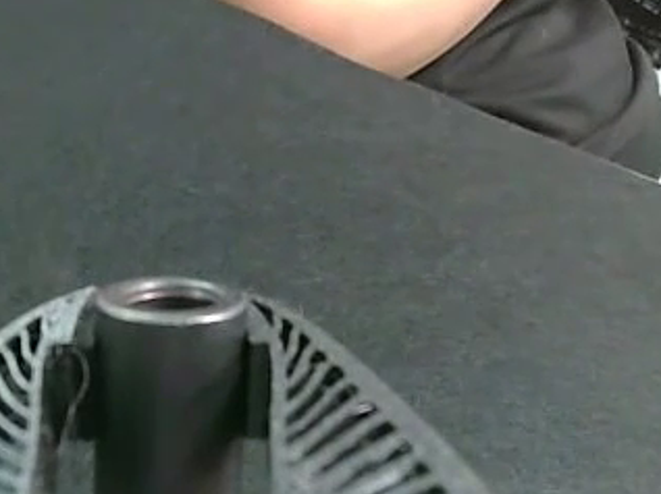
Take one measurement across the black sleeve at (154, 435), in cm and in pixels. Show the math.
True span ≈ 2.0 cm
Opposite edges: (89, 433), (242, 438)
Apparent span = √((242 - 89)² + (438 - 433)²) = 153 px
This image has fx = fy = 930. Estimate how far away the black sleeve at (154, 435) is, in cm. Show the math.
Depth = focal length · true span / apparent span = 930 · 2.0 / 153 = 12.2 cm
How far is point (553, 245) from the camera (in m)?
0.342
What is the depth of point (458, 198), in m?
0.356
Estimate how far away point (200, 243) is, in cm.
31.6
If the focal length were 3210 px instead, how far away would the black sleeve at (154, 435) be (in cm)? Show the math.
Depth = focal length · true span / apparent span = 3210 · 2.0 / 153 = 42.0 cm
